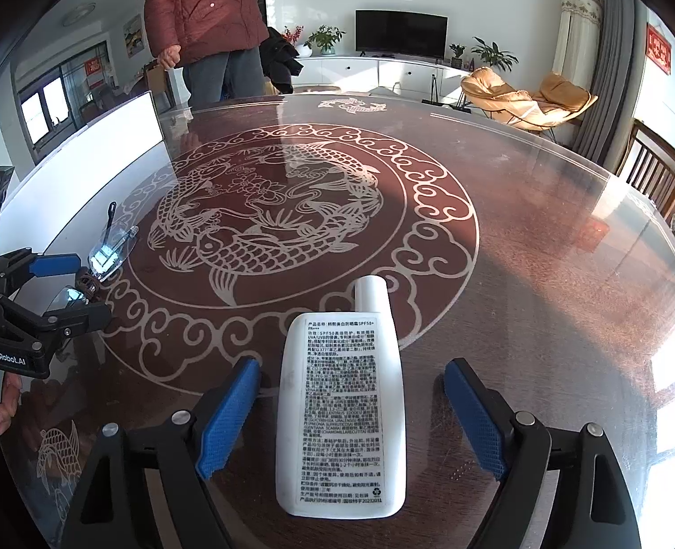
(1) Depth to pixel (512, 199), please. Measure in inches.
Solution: 8.5 in
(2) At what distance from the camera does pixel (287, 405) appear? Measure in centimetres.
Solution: 9.4 cm
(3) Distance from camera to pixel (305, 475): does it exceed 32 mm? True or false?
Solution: True
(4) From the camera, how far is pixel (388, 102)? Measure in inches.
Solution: 16.2 in
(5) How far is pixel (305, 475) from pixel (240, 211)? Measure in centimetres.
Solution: 19.3 cm
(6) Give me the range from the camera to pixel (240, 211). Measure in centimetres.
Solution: 21.0 cm
